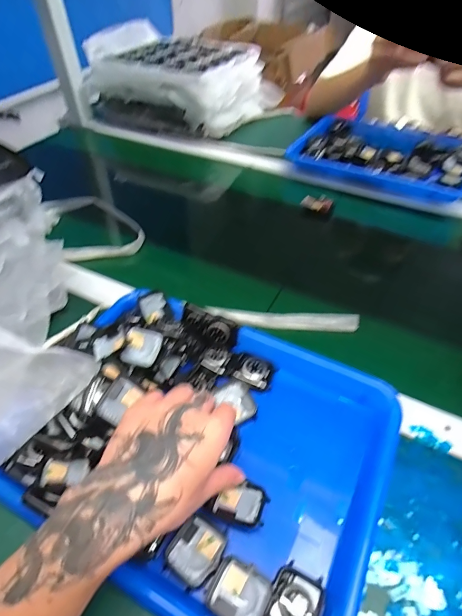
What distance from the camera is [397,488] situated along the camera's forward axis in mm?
330

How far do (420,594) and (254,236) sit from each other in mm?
2097

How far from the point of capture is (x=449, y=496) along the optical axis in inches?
12.83

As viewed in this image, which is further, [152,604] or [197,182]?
[197,182]

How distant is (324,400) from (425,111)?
31.98 inches

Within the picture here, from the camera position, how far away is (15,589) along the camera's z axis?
0.215 m

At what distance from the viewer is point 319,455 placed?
342 mm

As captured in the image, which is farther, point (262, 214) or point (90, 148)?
point (262, 214)

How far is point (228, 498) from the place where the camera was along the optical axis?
320 mm

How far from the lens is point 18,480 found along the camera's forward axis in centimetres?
33.4

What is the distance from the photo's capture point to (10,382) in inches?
13.88

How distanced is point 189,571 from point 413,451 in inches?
8.82

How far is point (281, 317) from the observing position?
1.528ft

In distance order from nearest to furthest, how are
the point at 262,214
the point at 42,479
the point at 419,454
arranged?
1. the point at 42,479
2. the point at 419,454
3. the point at 262,214

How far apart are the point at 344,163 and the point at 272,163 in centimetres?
13.2

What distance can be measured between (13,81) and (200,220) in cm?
111.8

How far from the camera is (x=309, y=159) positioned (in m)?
0.704

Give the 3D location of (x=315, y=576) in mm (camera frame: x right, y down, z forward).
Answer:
(64, 204, 284)

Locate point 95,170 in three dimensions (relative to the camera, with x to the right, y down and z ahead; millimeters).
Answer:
(-346, -352, 957)

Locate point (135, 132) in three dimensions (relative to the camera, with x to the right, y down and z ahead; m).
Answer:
(-0.215, -0.396, 0.845)

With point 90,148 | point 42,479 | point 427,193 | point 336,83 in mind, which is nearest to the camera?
point 42,479

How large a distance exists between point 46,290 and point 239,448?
10.70 inches
